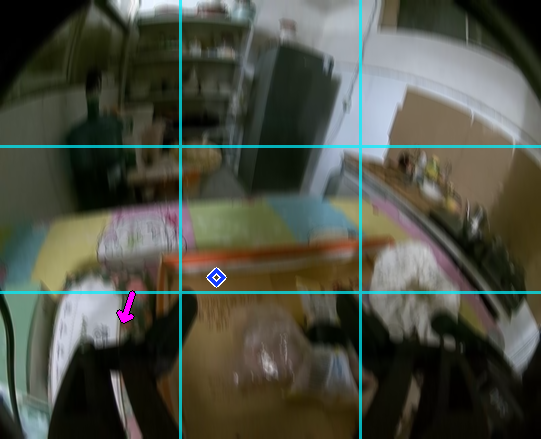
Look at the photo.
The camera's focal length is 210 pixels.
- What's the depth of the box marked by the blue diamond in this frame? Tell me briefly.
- Close to 20.1 cm.
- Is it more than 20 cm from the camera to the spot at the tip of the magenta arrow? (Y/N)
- N
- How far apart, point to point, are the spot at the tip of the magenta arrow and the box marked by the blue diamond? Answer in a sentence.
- That's roughly 11.2 cm.
